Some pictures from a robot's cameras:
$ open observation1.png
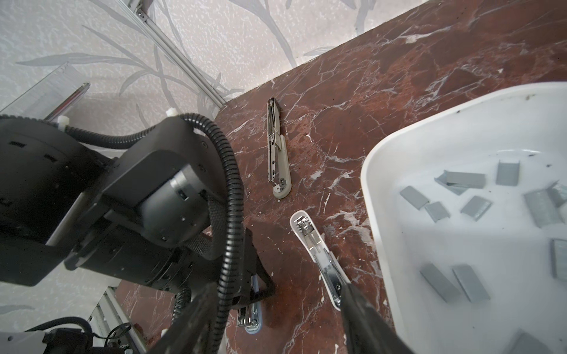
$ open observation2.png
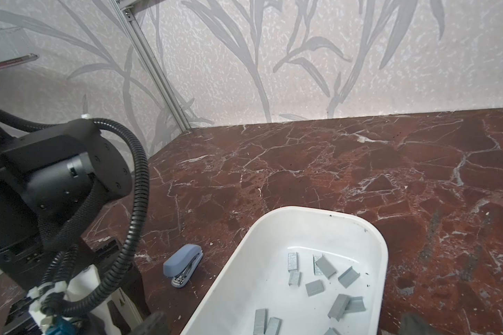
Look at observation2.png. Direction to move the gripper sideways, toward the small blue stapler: left.
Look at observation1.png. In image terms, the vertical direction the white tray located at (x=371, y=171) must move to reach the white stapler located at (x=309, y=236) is down.
